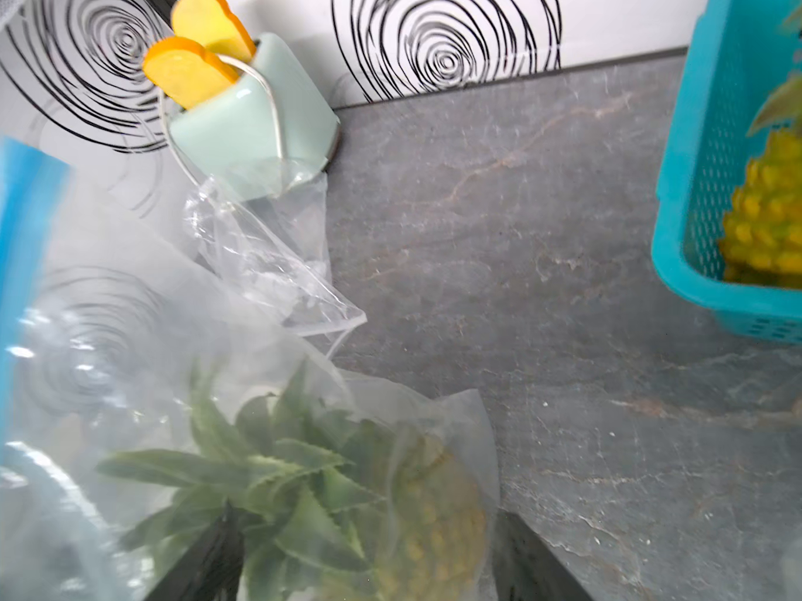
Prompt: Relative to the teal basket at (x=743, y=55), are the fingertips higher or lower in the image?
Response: Lower.

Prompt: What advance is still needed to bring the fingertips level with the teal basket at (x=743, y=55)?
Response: 26.3 cm.

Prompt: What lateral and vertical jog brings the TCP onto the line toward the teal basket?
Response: Right 26.5 cm, then up 11.4 cm.

